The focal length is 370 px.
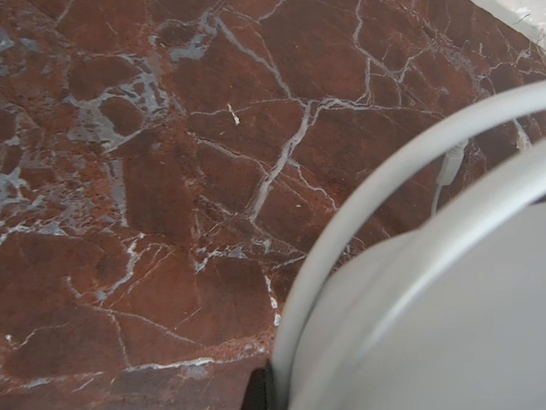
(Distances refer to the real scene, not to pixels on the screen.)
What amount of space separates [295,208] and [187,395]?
0.11 m

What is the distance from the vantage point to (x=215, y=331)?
0.20m

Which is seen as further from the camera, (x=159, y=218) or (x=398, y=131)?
(x=398, y=131)

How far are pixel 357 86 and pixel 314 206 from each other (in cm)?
8.6

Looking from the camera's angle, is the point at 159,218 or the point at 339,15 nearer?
the point at 159,218

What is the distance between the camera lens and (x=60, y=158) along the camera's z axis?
0.17m

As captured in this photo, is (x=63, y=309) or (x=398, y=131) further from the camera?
(x=398, y=131)

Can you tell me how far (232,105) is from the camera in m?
0.21

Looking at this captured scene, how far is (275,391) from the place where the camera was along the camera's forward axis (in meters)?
0.08

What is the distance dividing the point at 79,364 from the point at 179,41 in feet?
0.51

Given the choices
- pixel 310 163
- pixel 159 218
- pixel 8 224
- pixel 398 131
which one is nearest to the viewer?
pixel 8 224

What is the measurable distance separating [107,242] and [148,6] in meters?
0.12

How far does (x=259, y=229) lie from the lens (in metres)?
0.22

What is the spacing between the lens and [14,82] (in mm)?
167

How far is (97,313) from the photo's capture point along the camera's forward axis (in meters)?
0.18

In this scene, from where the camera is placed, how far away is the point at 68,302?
174mm

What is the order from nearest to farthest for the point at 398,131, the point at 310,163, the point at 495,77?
the point at 310,163, the point at 398,131, the point at 495,77

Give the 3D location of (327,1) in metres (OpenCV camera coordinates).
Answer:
(0.037, -0.130, 0.246)

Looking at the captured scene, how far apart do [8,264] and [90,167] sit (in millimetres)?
51

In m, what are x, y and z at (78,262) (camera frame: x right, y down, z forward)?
(-0.090, 0.024, 0.176)

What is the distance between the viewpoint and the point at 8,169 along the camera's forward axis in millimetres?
165

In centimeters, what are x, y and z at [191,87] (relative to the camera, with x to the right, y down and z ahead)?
(-4.5, -6.1, 20.2)

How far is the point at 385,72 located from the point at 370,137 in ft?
0.16
